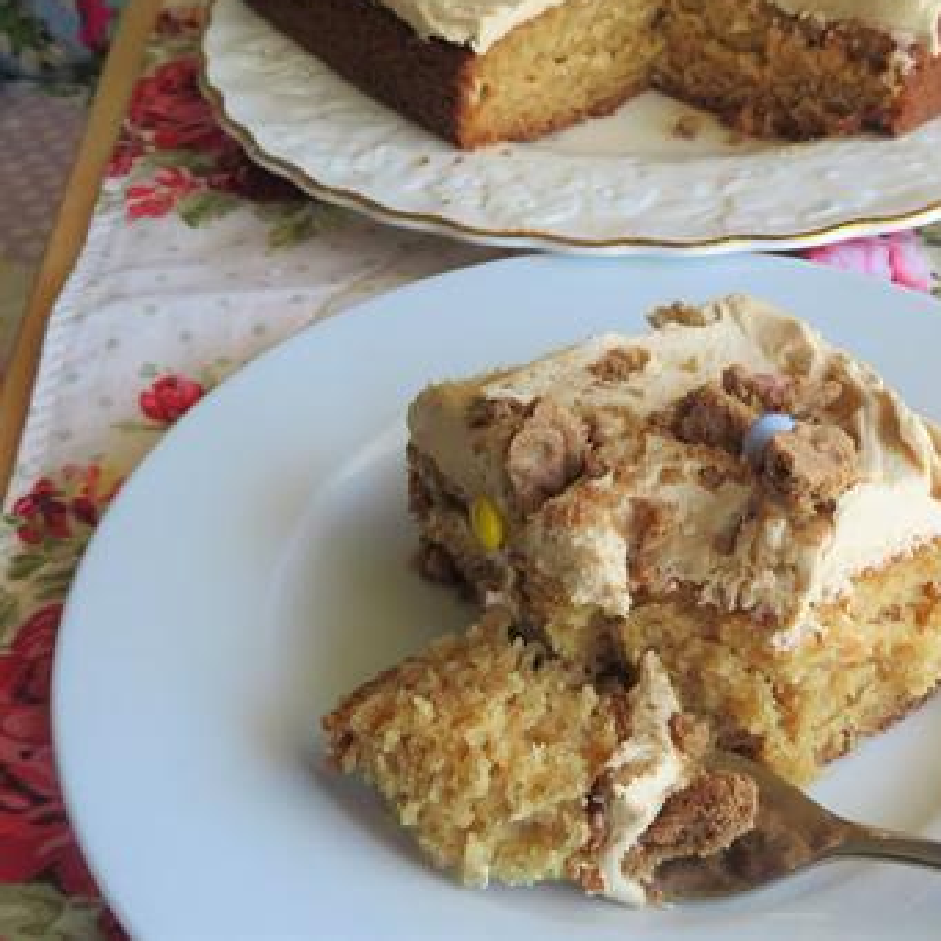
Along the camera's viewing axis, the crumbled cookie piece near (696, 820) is 0.367 m out.
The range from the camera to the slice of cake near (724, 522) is 0.382 m.
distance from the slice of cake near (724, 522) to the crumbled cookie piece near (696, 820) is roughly 0.045 m
